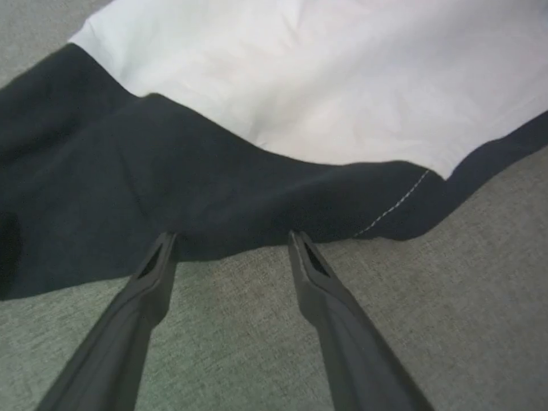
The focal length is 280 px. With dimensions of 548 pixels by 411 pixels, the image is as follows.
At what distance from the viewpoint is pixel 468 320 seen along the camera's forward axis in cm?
12.8

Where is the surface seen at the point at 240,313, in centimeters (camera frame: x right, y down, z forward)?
(-1.4, 4.4, 11.5)

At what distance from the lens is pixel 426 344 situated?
0.124 meters

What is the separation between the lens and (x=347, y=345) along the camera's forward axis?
0.066 metres

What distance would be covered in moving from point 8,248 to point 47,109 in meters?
0.064

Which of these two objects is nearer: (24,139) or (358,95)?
(24,139)

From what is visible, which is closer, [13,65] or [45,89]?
[45,89]

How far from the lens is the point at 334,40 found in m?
0.150

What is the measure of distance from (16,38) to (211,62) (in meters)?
0.151

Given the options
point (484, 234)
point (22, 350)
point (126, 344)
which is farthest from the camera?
point (484, 234)

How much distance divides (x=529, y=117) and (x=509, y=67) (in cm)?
3.2

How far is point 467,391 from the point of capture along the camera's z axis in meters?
0.122

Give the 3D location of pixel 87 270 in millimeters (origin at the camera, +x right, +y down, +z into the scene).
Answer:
(-79, 28, 113)

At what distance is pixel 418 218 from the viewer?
0.427 ft

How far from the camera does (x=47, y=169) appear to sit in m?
0.116

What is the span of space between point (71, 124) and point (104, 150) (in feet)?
0.075

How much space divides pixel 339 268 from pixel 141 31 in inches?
5.69

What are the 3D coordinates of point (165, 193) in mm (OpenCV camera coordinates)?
(-47, -5, 118)

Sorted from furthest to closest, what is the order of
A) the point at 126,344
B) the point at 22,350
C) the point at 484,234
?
the point at 484,234 → the point at 22,350 → the point at 126,344

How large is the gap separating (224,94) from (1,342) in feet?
0.464

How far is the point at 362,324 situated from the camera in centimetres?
6.9

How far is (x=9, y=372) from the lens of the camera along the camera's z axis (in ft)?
0.325

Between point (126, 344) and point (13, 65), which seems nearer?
point (126, 344)
